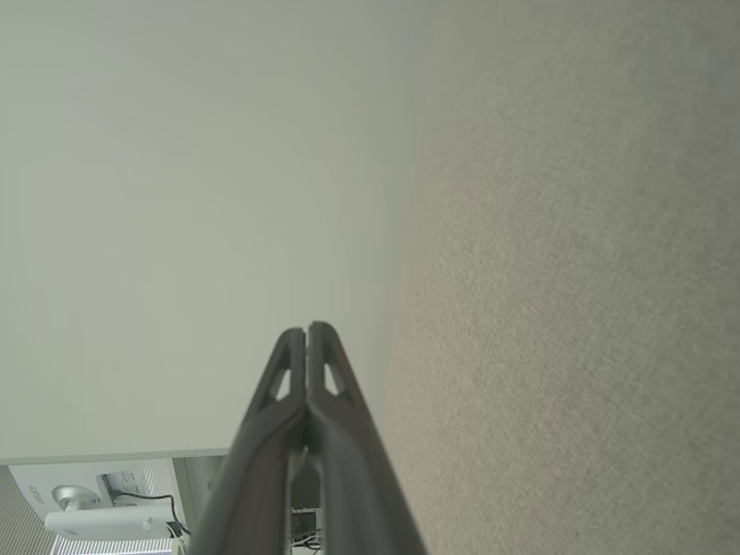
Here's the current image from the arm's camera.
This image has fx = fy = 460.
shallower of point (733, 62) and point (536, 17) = point (733, 62)
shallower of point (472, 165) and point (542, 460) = point (542, 460)
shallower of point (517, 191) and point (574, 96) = point (574, 96)
